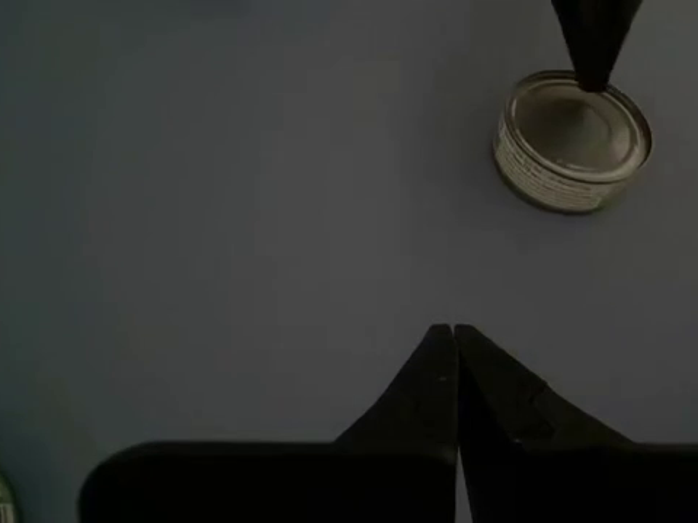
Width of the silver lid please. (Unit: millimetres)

82 millimeters

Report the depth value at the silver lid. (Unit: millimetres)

267 millimeters

